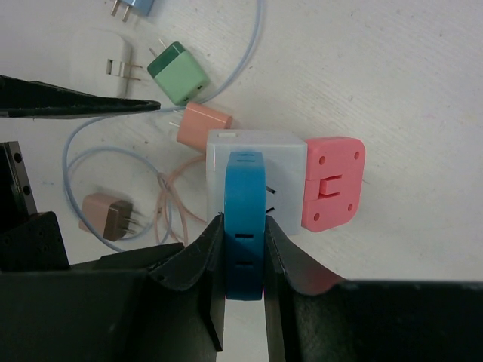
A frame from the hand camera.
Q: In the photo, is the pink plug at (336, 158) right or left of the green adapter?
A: Right
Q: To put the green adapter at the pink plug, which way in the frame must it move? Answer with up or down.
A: Down
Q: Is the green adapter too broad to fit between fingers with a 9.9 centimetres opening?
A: No
